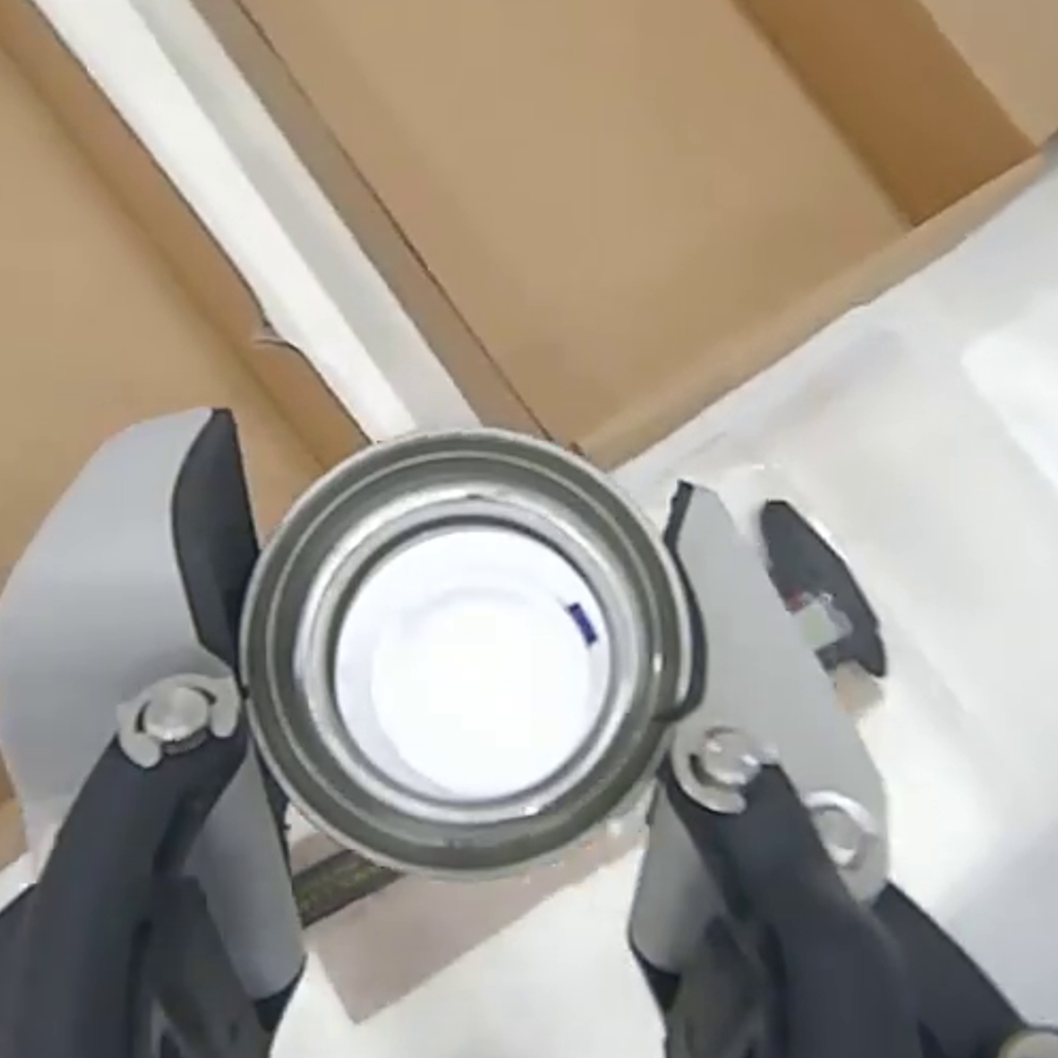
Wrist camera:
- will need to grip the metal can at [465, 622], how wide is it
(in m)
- ~0.047 metres.
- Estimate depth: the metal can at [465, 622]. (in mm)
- ~106 millimetres.
